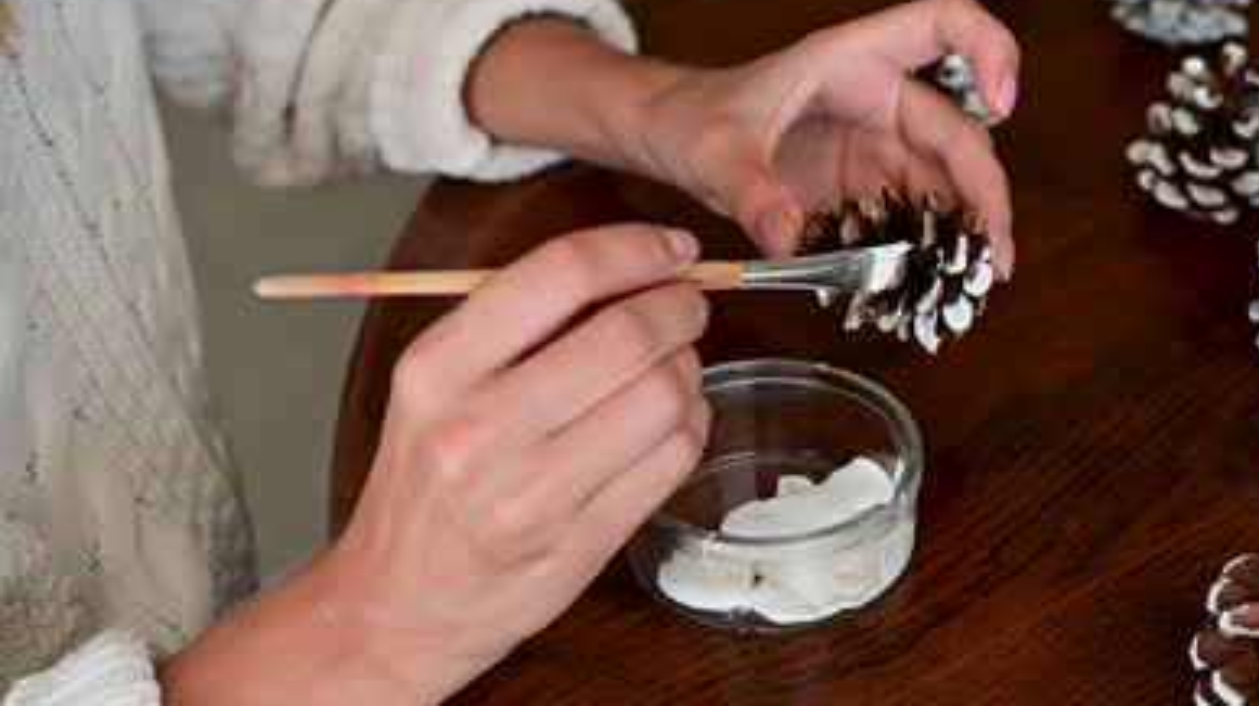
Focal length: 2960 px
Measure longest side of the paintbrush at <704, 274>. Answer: approx. 179 mm
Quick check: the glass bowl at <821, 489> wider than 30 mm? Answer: yes
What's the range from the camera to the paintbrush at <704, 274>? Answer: approx. 783 mm
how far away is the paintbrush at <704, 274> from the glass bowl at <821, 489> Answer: approx. 81 mm
